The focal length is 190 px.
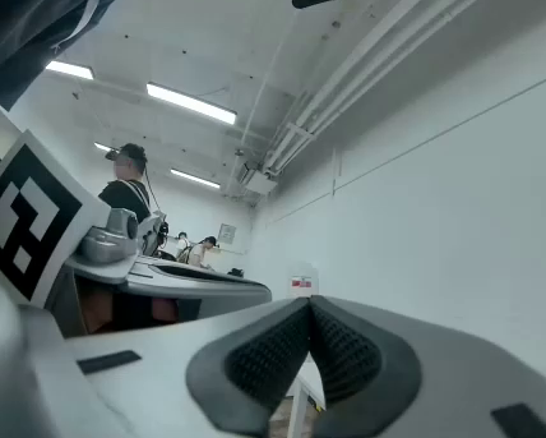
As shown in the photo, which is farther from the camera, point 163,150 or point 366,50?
point 163,150

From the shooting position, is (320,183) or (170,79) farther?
(170,79)

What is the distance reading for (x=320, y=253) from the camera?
1.956 meters

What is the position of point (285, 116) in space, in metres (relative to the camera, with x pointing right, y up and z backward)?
(0.159, 1.706, -2.967)

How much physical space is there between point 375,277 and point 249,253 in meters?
4.239

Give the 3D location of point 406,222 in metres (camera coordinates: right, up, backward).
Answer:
(0.852, -0.039, -1.056)

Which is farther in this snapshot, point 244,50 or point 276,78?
point 276,78

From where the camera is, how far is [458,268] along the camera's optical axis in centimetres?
67.2

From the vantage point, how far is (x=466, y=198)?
2.273 ft

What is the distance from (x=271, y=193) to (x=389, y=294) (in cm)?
396.5

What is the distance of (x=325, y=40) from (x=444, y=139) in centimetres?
192.1

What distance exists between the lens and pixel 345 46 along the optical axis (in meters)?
1.683

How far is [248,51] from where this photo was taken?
204.6 centimetres

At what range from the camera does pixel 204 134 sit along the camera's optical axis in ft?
12.099

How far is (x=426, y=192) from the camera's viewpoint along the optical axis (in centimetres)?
94.8

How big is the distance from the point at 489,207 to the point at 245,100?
3.297 meters

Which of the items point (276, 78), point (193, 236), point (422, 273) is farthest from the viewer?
point (193, 236)

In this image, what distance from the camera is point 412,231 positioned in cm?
99.8

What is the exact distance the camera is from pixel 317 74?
211.3cm

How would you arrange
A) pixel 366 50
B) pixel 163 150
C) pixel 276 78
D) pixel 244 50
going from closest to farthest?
pixel 366 50, pixel 244 50, pixel 276 78, pixel 163 150

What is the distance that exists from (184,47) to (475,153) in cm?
349.5

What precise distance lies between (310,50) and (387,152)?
5.666 feet

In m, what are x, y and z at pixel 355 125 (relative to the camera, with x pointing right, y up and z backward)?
(0.922, 1.075, -1.915)
